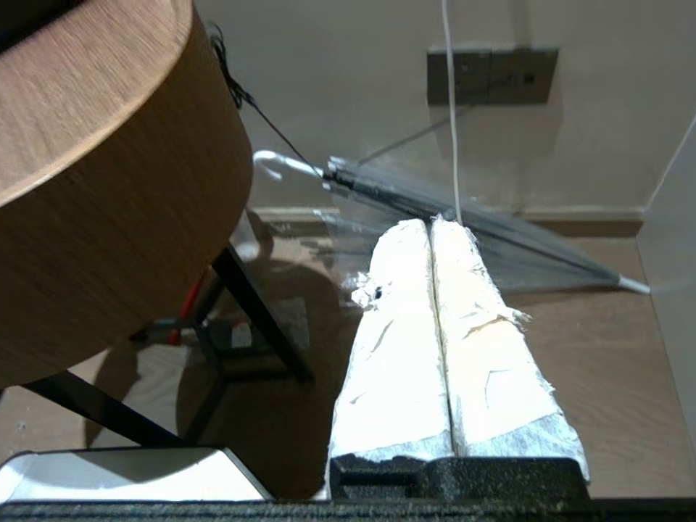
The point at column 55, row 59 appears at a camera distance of 0.382 metres.
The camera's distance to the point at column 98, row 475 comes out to 0.533 metres.
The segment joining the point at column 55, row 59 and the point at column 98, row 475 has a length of 0.426 metres.
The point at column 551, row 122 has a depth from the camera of 0.706 metres.
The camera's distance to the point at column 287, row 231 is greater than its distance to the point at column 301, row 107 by 0.271 metres.
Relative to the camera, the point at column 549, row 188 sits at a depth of 0.833 metres.
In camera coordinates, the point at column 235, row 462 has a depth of 0.523 metres.
